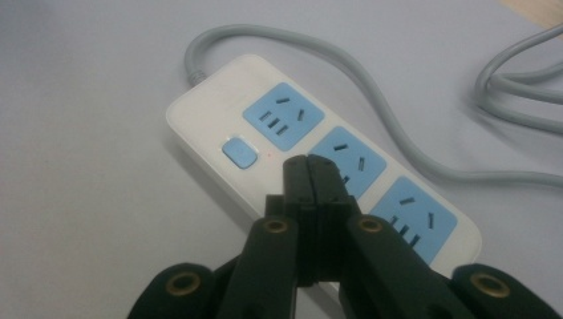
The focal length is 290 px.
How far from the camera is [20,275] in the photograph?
144 millimetres

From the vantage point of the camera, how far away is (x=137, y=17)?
0.734 ft

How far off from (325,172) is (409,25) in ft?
0.653

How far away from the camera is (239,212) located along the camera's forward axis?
16.4 centimetres

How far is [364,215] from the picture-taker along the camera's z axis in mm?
77

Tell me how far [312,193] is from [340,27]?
0.188 meters

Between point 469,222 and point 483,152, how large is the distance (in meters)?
0.076

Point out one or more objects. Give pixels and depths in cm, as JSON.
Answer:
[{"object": "blue button", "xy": [239, 153], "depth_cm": 14.7}]

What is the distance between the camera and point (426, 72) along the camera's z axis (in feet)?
0.705

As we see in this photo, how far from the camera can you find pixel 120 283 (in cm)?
14.5

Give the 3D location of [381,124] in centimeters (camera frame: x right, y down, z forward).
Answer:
(6.8, -2.4, 19.3)

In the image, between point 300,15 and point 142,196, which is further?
point 300,15

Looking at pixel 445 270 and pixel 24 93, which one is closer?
pixel 445 270

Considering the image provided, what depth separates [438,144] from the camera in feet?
0.621

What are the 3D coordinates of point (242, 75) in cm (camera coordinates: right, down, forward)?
(-2.2, -5.0, 17.0)

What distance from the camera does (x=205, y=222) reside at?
160mm

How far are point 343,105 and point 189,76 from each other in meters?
0.104
